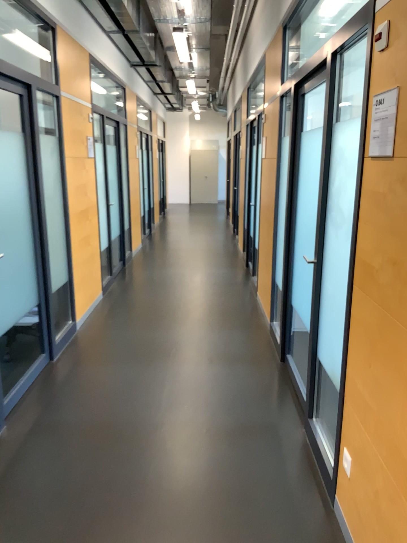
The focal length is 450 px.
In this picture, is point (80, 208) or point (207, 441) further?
point (80, 208)

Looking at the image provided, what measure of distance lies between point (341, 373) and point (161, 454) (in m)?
1.13

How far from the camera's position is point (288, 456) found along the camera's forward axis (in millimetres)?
2457

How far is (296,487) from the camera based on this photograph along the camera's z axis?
2215 millimetres

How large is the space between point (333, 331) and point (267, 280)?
2.19 meters

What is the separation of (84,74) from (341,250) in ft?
10.5

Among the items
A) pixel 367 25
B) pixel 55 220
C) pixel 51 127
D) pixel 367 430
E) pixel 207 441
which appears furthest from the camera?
pixel 55 220

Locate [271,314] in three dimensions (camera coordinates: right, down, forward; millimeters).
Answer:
(631, 444, 4172)

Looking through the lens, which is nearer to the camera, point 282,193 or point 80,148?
point 282,193

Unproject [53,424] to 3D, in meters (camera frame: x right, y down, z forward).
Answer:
(-0.90, 0.95, 2.72)

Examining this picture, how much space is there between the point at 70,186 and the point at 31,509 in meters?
2.80

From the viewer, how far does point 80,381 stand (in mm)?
3240

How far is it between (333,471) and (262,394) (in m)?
1.03

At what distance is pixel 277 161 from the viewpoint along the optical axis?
3.87 m

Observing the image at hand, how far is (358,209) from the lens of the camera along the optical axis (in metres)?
1.70

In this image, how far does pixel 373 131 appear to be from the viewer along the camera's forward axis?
5.14 feet

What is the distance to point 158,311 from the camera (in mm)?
4734

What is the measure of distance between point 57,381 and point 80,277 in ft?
4.40

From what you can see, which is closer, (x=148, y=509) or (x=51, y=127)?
(x=148, y=509)

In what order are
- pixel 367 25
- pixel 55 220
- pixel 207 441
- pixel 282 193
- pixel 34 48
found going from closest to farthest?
pixel 367 25, pixel 207 441, pixel 55 220, pixel 282 193, pixel 34 48

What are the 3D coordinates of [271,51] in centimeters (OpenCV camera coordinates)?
(59, -183, 388)

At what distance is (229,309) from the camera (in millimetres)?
4809

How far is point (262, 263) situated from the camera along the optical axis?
14.6 feet
